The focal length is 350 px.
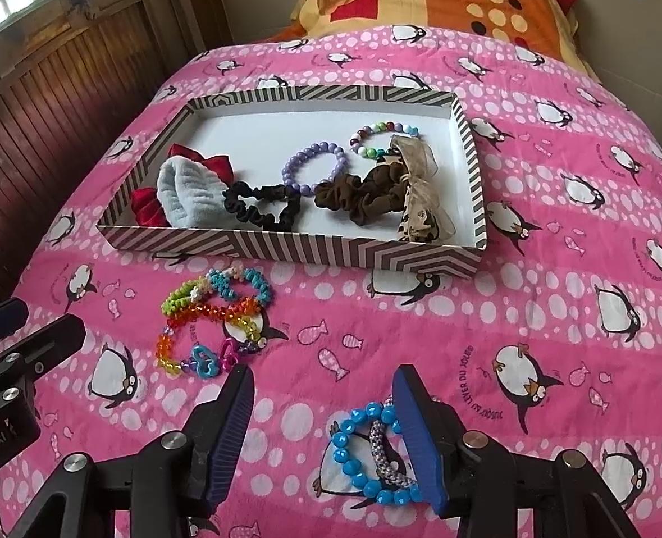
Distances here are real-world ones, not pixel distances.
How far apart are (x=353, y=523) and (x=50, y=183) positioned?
2.026 feet

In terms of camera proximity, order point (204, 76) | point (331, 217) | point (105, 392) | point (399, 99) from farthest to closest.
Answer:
point (204, 76) → point (399, 99) → point (331, 217) → point (105, 392)

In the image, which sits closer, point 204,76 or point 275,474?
point 275,474

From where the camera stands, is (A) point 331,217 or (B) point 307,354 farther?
(A) point 331,217

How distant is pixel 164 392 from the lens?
21.1 centimetres

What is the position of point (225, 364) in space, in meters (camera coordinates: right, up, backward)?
(-0.070, -0.063, -0.217)

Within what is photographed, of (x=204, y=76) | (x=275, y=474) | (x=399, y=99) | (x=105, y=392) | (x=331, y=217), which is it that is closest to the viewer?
(x=275, y=474)

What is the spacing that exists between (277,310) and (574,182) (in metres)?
0.328

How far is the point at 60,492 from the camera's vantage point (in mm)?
46

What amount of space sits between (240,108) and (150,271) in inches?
9.50

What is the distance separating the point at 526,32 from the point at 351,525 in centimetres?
69.1

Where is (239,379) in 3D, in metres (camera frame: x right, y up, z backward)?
(-0.029, -0.036, -0.105)

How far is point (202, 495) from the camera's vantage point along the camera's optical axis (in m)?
0.058

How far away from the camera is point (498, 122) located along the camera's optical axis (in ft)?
1.158

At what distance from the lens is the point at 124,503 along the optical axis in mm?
56

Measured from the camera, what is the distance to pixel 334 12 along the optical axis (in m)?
0.490

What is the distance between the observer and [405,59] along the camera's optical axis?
0.418 meters

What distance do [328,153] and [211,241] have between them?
153 millimetres

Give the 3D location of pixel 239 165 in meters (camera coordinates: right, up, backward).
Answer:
(-0.094, 0.108, -0.340)

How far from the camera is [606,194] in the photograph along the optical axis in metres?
0.282

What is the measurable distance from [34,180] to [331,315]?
526 mm

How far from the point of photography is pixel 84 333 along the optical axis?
13.5 centimetres

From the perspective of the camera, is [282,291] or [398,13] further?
[398,13]
